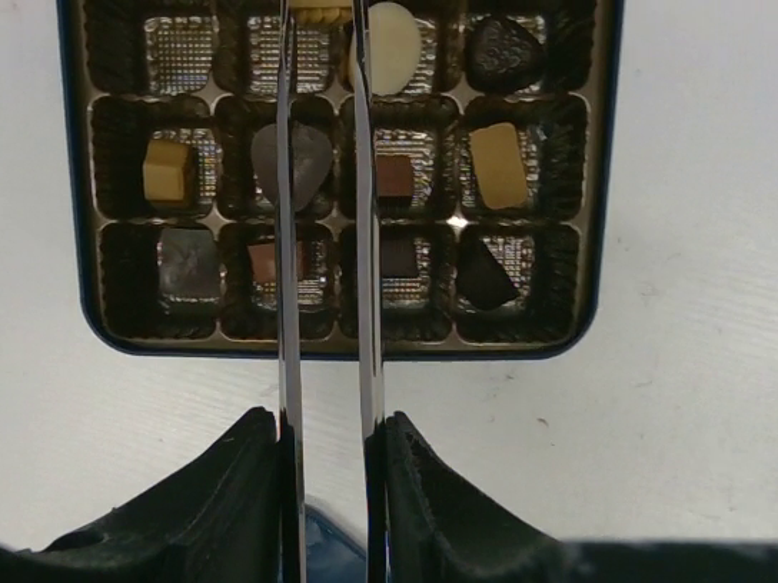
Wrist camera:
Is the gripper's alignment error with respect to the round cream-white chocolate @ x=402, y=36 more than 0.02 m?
yes

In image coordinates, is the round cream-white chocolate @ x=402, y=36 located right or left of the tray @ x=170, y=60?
right

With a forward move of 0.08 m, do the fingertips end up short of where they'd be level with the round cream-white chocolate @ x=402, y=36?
yes

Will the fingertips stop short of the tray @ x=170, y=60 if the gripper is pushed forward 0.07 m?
yes

